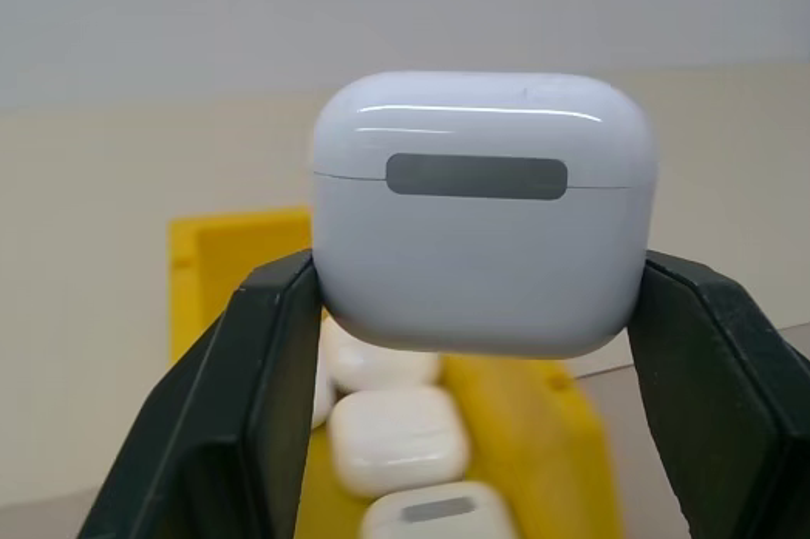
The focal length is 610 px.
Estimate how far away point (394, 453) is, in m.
0.211
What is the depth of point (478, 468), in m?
0.229
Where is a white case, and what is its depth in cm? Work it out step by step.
Position in the image: (483, 201)
Edge pixels: (313, 211), (650, 217)
Span in the image = √((650 − 313)² + (217 − 211)²) = 337 px
Real span ≈ 4.7 cm
Distance = focal length × real span ÷ span in the image = 610 × 4.7 ÷ 337 = 8.5 cm
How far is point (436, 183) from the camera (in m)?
0.084
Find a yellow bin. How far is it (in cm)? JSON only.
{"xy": [538, 406], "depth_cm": 19.4}
